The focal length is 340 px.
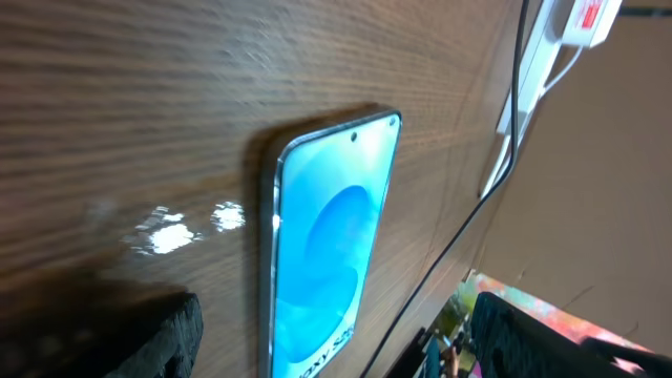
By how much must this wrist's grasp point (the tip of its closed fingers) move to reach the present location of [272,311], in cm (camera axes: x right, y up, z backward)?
(-2.2, -0.9, -2.5)

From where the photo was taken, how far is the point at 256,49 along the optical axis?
83 millimetres

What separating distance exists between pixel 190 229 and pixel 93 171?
0.094 feet

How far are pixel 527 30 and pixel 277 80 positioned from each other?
31.9 cm

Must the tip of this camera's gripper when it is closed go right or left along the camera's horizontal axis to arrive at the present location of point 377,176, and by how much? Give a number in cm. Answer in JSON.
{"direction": "right", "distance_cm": 1.8}

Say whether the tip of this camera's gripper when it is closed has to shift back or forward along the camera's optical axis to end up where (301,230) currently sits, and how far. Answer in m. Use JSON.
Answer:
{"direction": "forward", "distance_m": 0.018}

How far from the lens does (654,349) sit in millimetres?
700

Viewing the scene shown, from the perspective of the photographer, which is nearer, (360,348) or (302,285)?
(302,285)

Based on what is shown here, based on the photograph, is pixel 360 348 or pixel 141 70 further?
pixel 360 348

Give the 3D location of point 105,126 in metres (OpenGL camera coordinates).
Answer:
(-0.043, 0.012, -0.063)

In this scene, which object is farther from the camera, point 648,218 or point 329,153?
point 648,218

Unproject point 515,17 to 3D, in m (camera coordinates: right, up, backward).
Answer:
(0.139, 0.135, -0.265)

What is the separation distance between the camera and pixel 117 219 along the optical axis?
71mm

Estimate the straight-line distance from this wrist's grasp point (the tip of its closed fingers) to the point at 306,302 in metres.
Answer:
0.046

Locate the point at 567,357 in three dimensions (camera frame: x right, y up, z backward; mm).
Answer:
(41, -30, -60)

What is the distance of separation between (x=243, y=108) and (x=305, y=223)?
1.72 inches

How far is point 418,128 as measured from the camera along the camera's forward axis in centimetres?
18.9

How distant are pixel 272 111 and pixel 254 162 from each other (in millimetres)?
15

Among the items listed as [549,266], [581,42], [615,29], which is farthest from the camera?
[549,266]

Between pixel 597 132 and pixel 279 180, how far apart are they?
0.793 metres

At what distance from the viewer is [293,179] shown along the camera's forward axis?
9.9 centimetres

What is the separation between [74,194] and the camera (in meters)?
0.063

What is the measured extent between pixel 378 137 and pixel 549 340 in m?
0.086

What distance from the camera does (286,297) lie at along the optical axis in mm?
123

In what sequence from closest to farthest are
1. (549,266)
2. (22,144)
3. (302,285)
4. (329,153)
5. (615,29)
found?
1. (22,144)
2. (329,153)
3. (302,285)
4. (615,29)
5. (549,266)

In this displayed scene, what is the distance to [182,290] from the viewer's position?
9.3 centimetres

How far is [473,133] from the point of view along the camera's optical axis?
0.296 meters
